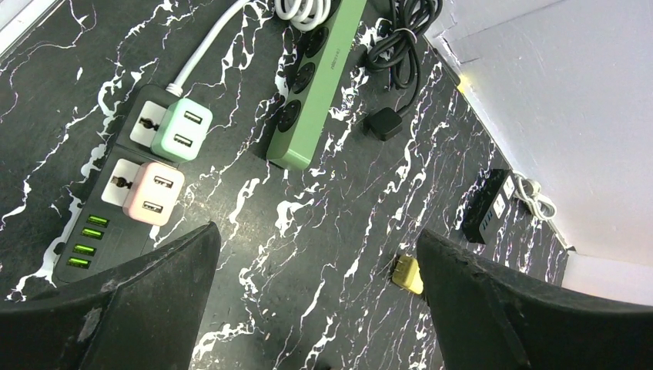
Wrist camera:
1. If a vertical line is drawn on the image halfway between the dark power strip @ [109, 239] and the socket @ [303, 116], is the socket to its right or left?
right
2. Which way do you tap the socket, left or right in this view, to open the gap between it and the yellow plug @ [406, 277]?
left
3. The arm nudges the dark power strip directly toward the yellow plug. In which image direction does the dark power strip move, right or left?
right
